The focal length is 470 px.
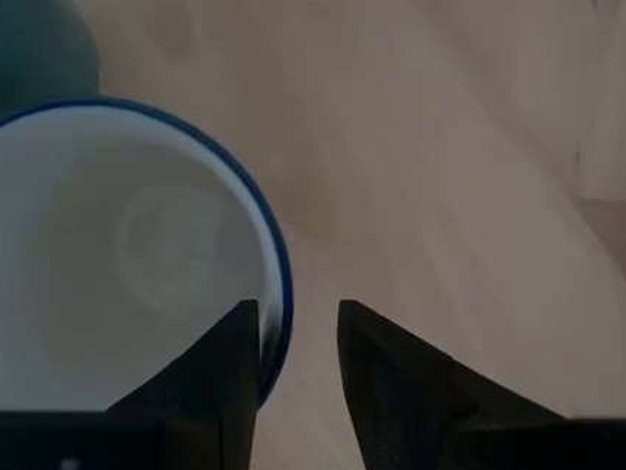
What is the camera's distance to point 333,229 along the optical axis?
0.201m

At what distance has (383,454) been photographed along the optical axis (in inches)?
3.18

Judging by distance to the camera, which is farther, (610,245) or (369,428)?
(610,245)

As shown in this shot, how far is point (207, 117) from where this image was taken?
19.4cm

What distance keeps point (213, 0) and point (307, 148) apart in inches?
2.84

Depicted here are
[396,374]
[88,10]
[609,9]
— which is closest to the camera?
[396,374]

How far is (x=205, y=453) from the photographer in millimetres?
47

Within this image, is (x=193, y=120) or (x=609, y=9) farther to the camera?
(x=609, y=9)

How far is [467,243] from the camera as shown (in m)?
0.207

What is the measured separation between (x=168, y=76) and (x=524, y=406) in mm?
178

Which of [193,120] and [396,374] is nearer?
[396,374]

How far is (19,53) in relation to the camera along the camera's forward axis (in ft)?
0.425

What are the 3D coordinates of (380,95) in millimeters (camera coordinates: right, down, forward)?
(27, -58, 201)

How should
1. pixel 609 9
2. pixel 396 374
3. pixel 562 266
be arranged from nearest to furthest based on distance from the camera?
pixel 396 374 < pixel 562 266 < pixel 609 9

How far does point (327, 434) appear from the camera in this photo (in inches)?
7.95

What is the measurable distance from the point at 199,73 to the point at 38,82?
0.066 meters

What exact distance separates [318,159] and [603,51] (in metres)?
0.159

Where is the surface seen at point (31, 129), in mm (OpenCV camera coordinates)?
(-60, -23, 95)

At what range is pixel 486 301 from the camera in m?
0.209

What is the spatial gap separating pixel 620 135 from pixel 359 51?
0.146 metres

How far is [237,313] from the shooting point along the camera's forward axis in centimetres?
9.5

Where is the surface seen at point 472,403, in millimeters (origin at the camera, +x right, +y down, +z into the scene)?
(21, 22, 64)
